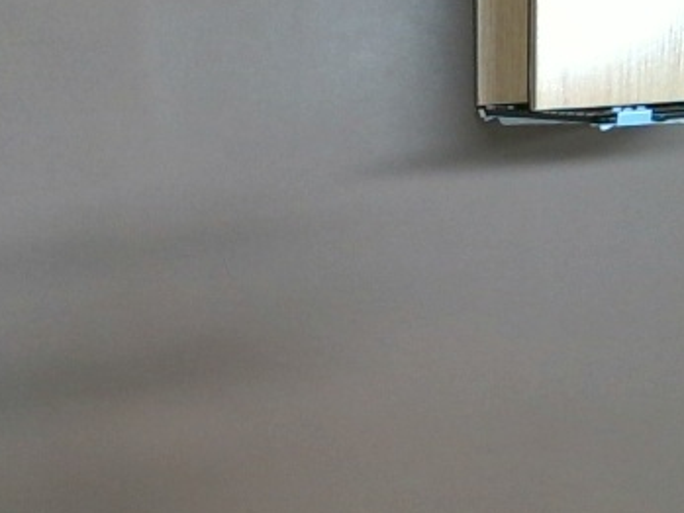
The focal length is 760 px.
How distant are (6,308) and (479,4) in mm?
445

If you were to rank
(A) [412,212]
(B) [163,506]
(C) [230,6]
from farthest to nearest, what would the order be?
(B) [163,506], (A) [412,212], (C) [230,6]

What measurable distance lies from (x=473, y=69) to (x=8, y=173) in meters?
0.374

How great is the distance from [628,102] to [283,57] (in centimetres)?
25.8

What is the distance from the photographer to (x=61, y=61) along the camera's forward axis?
574 mm

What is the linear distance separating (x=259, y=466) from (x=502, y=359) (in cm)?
22.7

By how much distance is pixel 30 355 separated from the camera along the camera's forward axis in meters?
0.621

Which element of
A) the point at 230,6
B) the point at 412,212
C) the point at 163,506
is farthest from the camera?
the point at 163,506

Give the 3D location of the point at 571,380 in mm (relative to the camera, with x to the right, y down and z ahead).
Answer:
(190, 105, 646)

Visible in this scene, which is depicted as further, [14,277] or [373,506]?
[373,506]

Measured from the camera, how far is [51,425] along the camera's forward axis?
2.080 feet

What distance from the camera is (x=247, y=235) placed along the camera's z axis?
608 mm

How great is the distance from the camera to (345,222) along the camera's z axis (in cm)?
61.0

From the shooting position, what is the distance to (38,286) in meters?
0.609

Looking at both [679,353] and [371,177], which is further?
[679,353]

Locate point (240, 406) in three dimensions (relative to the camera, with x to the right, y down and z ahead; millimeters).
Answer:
(-88, 129, 637)

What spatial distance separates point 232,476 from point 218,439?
0.122 ft

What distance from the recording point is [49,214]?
598 millimetres

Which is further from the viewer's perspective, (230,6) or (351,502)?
(351,502)

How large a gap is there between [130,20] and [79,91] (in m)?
0.067

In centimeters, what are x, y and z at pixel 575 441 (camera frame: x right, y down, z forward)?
(19.8, 15.9, 65.7)

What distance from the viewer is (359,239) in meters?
0.613

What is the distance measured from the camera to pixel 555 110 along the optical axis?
45.0cm
